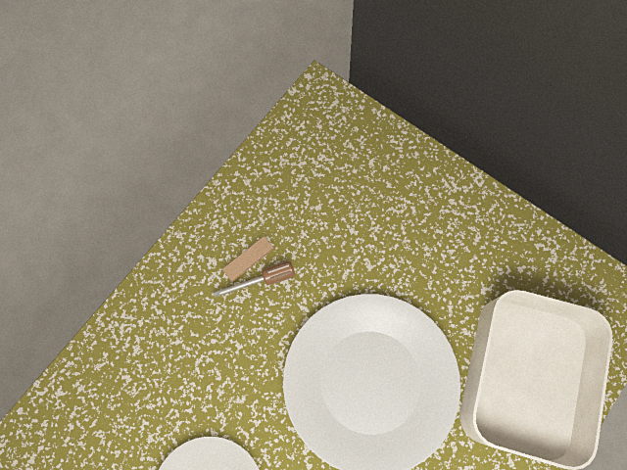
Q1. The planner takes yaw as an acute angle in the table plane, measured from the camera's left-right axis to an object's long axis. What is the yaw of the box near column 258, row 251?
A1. 40 deg

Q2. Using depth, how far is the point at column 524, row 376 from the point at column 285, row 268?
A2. 39.7 cm

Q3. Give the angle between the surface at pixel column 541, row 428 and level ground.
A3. 0 deg

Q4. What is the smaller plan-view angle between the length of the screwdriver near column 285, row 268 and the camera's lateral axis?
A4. 19 deg

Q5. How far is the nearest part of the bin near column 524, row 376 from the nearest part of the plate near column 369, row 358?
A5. 0.8 cm

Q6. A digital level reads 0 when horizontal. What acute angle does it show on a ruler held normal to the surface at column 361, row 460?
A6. 68 deg

